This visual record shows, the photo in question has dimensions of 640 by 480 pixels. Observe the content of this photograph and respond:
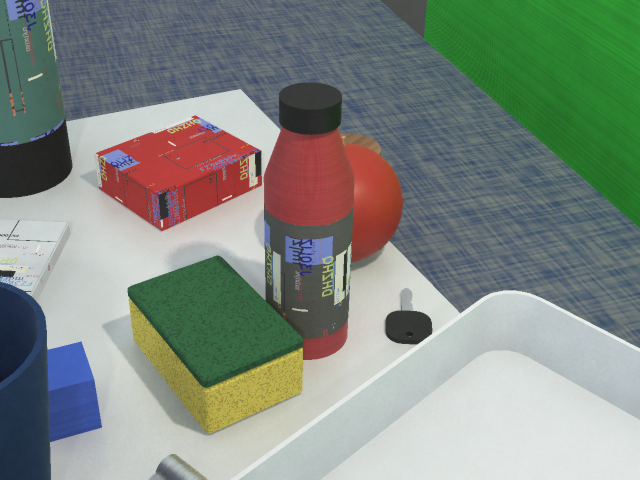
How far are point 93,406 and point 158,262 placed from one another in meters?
0.143

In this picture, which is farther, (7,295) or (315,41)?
(315,41)

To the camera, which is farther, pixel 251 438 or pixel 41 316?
pixel 251 438

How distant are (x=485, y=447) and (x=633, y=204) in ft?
1.629

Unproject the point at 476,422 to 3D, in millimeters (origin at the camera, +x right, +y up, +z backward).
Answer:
(78, -91, -457)

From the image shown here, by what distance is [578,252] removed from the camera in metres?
0.592

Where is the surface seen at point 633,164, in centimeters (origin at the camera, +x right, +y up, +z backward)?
(29.3, 7.1, -85.9)

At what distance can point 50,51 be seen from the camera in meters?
0.605

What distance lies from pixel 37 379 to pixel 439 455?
0.194 meters

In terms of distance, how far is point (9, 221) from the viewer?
1.931 ft

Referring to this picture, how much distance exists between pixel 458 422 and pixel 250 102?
38.7cm

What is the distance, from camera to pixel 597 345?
461mm

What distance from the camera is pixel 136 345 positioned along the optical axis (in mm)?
505

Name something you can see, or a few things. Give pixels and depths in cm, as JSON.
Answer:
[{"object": "bottle", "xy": [310, 219], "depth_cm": 44.7}, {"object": "block", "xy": [71, 392], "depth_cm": 43.4}]

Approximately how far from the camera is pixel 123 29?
35.24 inches

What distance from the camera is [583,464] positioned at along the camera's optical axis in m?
0.436

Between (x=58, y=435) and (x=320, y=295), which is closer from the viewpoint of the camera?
(x=58, y=435)

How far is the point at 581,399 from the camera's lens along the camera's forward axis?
472mm
